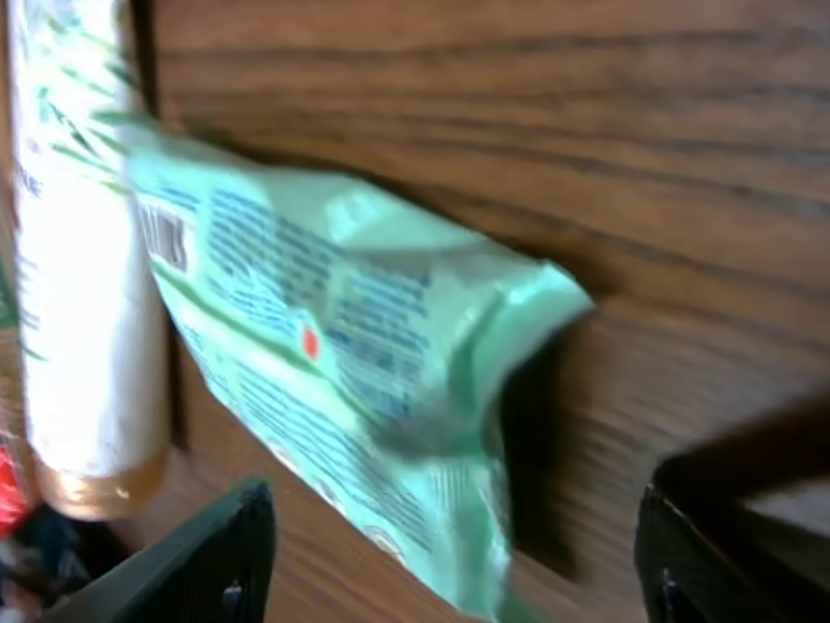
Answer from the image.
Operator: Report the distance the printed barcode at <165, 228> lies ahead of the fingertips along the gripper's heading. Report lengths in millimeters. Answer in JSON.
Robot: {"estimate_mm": 59}
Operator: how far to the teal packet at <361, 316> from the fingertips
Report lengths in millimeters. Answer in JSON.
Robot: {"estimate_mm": 35}
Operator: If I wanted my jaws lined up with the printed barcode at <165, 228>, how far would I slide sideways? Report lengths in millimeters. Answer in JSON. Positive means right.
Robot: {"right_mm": -68}
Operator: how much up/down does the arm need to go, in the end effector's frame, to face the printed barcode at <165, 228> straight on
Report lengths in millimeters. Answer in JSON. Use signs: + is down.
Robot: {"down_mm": -29}
